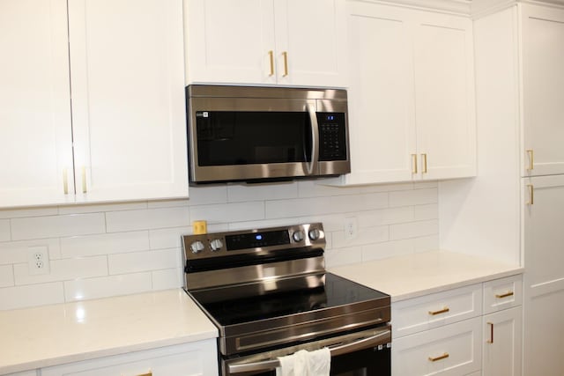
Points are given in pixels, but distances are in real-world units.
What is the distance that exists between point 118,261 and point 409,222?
1.64 metres

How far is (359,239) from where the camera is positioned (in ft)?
8.84

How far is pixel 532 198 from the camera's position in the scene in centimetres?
244

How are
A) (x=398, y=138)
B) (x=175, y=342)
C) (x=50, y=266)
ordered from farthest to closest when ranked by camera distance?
1. (x=398, y=138)
2. (x=50, y=266)
3. (x=175, y=342)

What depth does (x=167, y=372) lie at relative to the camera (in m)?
1.67

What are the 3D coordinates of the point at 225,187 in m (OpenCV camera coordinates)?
(-0.27, 0.00, 2.33)

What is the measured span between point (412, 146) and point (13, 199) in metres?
1.79

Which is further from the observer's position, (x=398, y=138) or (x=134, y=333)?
(x=398, y=138)

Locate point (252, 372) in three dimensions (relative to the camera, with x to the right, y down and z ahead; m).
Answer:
(-0.10, 0.65, 1.72)

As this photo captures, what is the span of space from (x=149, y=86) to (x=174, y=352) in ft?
3.24

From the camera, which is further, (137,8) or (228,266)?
(228,266)

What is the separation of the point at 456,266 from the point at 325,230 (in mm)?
705

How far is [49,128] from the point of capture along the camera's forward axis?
5.69 feet

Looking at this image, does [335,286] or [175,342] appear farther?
[335,286]

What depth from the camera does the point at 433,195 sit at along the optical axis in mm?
2943

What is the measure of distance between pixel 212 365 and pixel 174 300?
1.39ft

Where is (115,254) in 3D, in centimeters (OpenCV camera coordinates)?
(-73, 29, 213)

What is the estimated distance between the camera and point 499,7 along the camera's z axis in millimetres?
2467

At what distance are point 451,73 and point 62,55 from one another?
1.88m

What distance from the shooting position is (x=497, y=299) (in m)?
2.41

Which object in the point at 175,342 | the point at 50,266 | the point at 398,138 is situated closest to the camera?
the point at 175,342

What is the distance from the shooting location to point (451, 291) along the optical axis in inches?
89.0

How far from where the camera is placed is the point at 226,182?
2.04m
